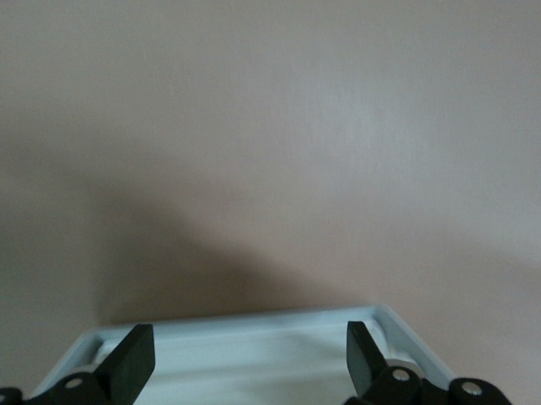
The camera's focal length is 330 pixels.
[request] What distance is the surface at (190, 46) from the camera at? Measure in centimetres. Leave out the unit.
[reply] 26.6
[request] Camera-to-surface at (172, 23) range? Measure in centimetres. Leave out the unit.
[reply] 26.1
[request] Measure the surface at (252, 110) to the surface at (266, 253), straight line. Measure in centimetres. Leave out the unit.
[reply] 13.1
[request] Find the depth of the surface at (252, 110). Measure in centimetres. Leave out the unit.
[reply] 28.2
